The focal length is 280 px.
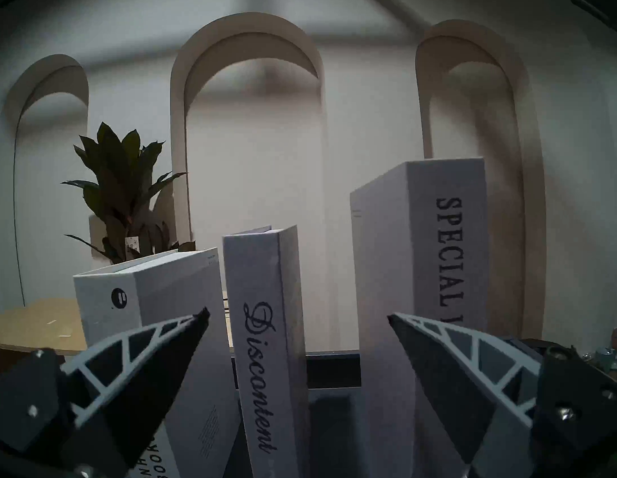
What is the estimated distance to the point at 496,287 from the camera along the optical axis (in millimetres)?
1652

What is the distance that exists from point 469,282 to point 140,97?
168.0 cm

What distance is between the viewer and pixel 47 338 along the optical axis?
0.709m

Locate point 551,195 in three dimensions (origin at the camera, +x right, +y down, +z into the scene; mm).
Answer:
(1456, -261, 1442)

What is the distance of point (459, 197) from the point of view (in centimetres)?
13.0

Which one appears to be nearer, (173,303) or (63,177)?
(173,303)

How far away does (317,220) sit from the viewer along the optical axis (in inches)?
61.90

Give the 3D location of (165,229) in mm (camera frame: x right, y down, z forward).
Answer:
(-692, -48, 1289)

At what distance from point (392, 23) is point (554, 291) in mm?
1837

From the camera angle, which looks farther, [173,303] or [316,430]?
[316,430]

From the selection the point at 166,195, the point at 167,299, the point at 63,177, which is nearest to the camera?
the point at 167,299

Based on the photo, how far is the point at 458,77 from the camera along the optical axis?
5.167 ft

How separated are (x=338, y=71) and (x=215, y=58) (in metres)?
0.737

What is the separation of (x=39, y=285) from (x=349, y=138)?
2129mm

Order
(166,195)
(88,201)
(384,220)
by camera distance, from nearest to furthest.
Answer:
1. (384,220)
2. (88,201)
3. (166,195)

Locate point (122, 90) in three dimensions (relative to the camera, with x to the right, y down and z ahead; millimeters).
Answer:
(-983, -785, 1285)

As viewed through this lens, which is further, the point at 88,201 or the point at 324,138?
the point at 324,138

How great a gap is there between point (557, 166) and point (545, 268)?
62.3 centimetres

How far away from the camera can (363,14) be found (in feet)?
4.390

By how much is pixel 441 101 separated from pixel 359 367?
1.741 metres

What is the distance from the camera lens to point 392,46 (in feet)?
4.447

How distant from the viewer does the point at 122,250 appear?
1.161 m

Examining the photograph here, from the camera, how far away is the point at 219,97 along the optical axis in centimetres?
150.6
